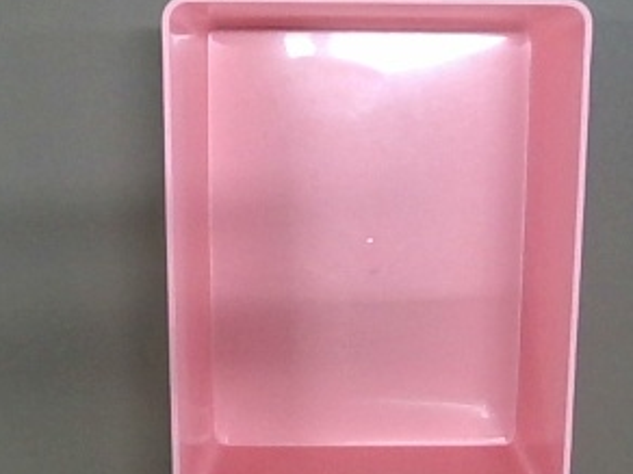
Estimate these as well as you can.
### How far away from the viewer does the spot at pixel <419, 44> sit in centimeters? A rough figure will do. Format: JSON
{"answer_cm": 55}

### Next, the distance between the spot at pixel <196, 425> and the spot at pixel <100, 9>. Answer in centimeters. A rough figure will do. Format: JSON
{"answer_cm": 28}

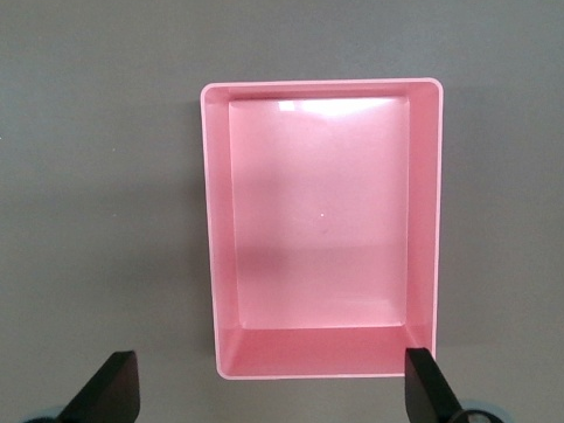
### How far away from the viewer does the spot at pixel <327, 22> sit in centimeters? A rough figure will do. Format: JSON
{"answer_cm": 51}

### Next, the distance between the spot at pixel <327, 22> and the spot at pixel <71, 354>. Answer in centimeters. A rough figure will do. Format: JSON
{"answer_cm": 54}

